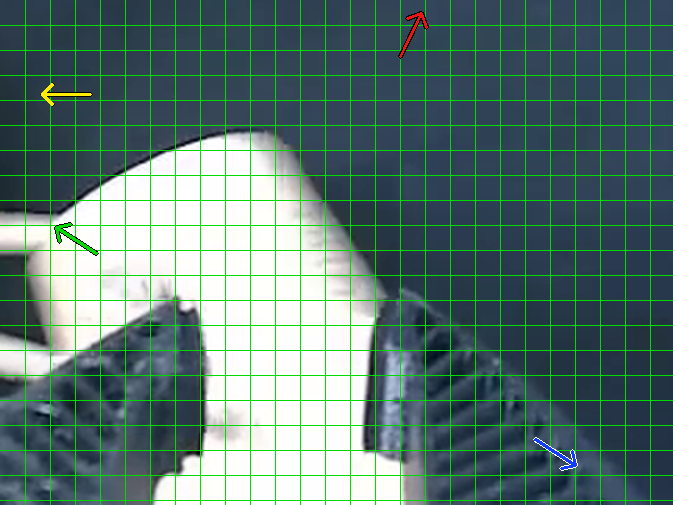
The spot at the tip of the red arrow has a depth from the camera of 25.8 cm.
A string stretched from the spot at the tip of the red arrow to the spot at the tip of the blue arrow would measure 16.8 cm.
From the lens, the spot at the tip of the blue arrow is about 10.9 cm away.
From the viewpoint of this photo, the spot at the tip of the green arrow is 21.9 cm away.
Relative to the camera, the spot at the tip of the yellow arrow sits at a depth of 24.8 cm.
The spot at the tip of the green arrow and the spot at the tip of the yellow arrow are 4.5 cm apart.
